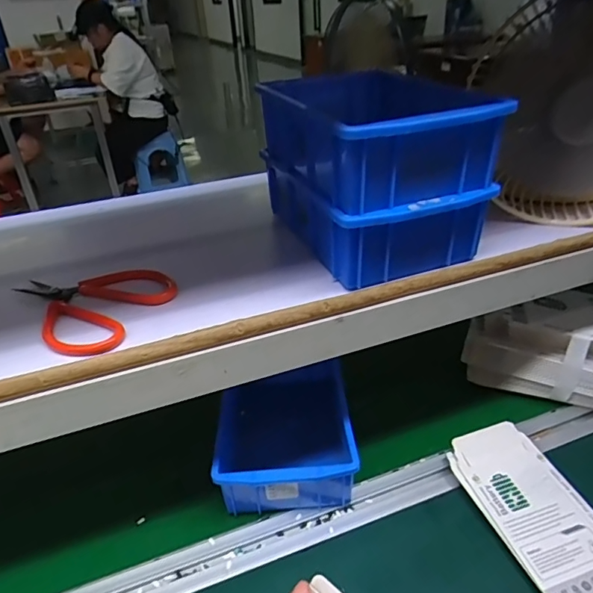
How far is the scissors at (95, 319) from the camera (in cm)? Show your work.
Opposite edges: (13, 290), (166, 275)
Physical size parallel to the image plane ≈ 11.7 cm
Size in pixels = sqrt((166 - 13)^2 + (290 - 275)^2) = 154 px
Focal length ≈ 490 px
Distance = focal length * physical size / size in pixels = 490 * 11.7 / 154 = 37.2 cm
